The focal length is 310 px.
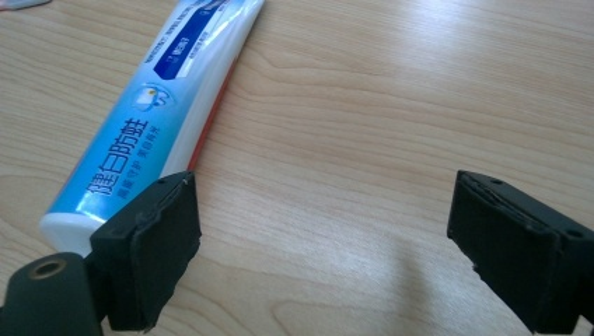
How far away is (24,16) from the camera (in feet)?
0.707

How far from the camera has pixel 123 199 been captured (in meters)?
0.098

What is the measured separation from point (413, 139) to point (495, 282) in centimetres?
8.5

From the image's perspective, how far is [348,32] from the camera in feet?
0.631

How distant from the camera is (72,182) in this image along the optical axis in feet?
0.324

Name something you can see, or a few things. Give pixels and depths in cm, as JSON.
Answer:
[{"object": "tube", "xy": [150, 119], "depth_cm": 11.4}]

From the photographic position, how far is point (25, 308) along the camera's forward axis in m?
0.050

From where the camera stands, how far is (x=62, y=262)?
0.060m

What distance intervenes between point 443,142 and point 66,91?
20.7 cm

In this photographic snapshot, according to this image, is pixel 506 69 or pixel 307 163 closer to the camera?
pixel 307 163

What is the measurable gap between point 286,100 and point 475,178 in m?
0.105

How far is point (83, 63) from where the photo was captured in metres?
0.185

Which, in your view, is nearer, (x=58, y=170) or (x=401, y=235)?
(x=401, y=235)

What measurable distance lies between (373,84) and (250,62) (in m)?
0.073

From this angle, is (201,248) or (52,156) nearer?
(201,248)

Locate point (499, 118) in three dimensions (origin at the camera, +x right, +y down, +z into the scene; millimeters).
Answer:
(104, -26, 153)

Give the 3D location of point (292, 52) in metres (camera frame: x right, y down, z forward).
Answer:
(-0.002, -0.071, 0.184)

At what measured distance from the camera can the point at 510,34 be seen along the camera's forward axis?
0.188 meters
